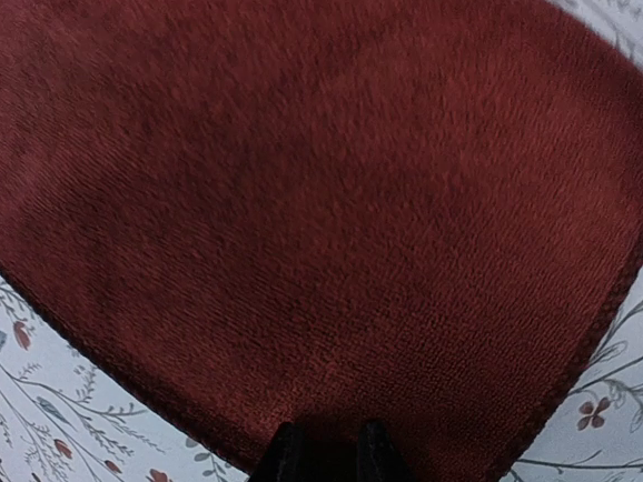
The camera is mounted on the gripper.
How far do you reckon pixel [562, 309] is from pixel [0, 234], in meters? around 0.184 meters
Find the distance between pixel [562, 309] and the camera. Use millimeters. around 79 millimeters
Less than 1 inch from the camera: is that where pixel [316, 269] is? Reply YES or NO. NO
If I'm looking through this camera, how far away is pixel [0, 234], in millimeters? around 108 millimeters
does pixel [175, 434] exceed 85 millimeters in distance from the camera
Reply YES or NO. YES
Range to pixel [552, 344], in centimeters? around 8.1 centimeters
